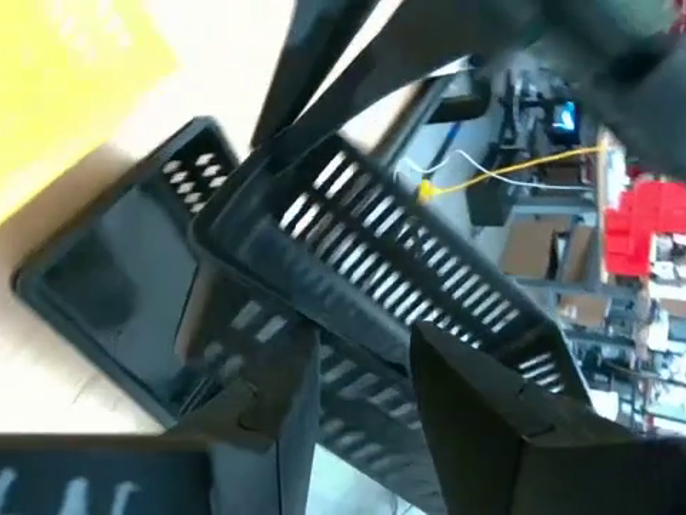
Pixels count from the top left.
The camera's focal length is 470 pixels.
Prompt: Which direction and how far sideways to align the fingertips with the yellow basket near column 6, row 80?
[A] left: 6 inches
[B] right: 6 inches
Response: [A]

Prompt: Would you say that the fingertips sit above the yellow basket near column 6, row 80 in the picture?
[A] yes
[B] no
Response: [B]

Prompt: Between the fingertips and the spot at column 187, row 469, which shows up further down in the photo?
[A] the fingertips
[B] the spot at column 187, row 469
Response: [B]

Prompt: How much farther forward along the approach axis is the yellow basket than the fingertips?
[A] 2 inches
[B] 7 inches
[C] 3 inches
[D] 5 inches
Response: [D]

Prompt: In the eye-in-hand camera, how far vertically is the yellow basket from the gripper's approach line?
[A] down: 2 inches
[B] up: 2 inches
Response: [B]

